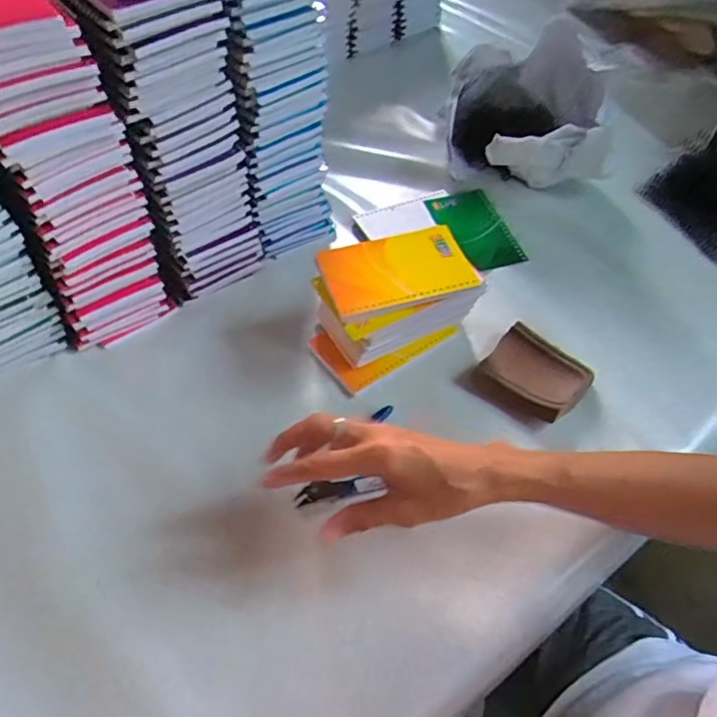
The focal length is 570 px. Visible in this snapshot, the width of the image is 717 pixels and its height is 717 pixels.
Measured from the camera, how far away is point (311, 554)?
43.1cm

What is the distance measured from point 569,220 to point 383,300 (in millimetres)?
351

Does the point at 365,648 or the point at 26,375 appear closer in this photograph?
the point at 365,648

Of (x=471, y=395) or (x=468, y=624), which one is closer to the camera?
(x=468, y=624)

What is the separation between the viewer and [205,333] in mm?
572

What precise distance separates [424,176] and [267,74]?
0.31 metres

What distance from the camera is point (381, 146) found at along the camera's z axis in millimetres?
786

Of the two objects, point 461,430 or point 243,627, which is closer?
point 243,627

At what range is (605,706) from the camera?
0.44 metres

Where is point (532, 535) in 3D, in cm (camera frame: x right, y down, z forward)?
(13.6, 13.8, 44.4)

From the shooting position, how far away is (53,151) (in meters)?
0.41

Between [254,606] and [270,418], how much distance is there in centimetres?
15.9

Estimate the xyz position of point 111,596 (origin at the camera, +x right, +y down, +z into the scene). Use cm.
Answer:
(-17.9, 17.3, 41.2)

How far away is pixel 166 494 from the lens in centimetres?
46.4

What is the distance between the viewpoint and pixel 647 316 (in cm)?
62.5

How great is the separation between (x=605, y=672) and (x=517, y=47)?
3.327 feet

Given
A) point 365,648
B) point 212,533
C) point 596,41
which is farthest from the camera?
point 596,41

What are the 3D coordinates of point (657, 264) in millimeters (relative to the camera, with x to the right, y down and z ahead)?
(358, -112, 678)

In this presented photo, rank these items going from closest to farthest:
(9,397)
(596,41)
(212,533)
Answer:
(212,533), (9,397), (596,41)

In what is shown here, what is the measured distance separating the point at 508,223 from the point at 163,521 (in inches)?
19.92

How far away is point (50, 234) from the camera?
451mm

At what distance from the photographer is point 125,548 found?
432mm

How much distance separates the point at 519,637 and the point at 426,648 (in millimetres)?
76
